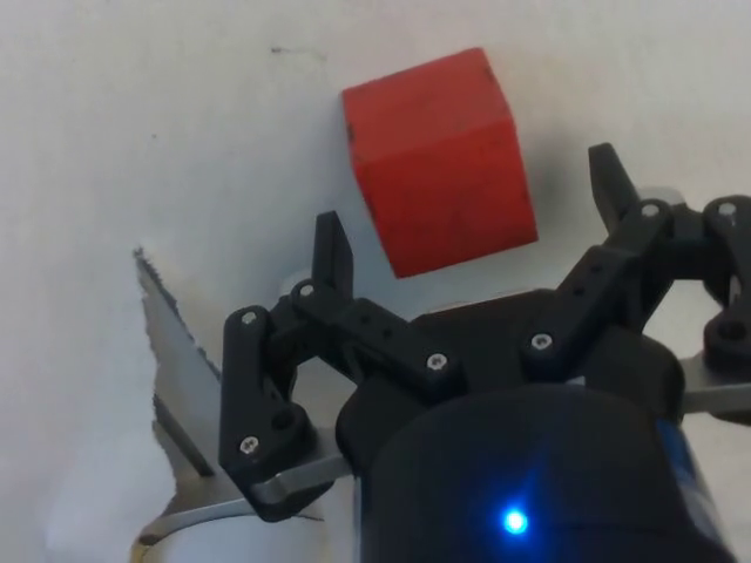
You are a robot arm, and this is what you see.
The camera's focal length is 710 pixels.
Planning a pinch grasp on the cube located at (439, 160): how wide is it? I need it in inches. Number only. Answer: 1.9
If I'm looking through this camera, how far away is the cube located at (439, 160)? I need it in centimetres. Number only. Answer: 20.8
